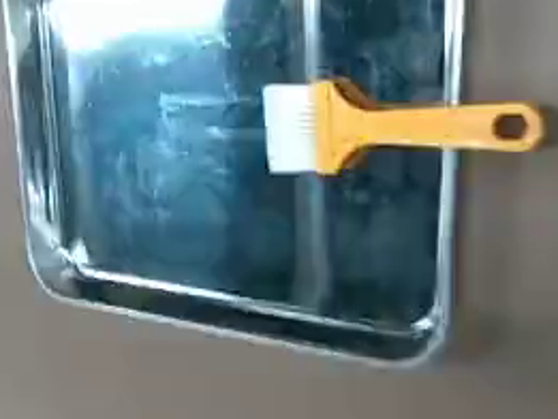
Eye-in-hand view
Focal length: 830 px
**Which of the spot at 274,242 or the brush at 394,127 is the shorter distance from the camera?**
the brush at 394,127

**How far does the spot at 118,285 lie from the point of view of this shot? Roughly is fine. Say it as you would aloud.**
four hundred ninety-seven millimetres

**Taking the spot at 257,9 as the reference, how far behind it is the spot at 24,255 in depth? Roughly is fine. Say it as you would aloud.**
one hundred twenty-one millimetres

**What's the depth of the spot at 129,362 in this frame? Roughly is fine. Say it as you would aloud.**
five hundred nine millimetres

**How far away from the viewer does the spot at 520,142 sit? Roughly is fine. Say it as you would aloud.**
three hundred thirty-six millimetres

